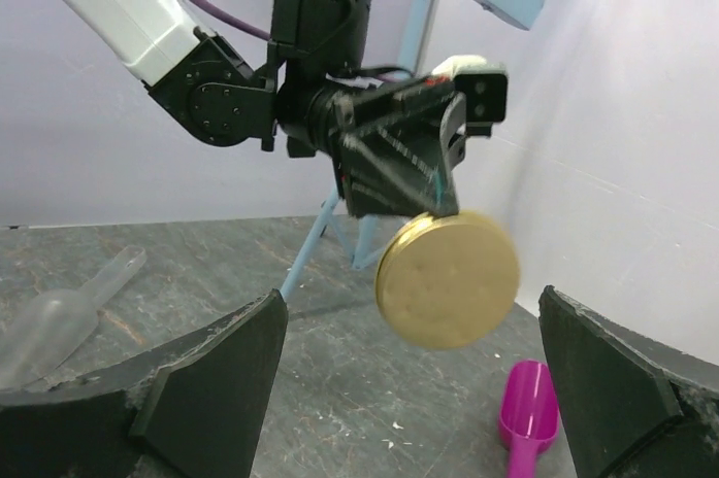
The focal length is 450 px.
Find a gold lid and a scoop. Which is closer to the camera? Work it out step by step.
Gold lid: pixel (447, 272), depth: about 24.3 cm
Scoop: pixel (56, 321), depth: about 42.3 cm
Comparison: 24.3 < 42.3
Closer: gold lid
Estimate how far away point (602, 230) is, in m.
0.667
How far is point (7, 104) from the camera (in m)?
0.589
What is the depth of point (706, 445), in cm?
6.4
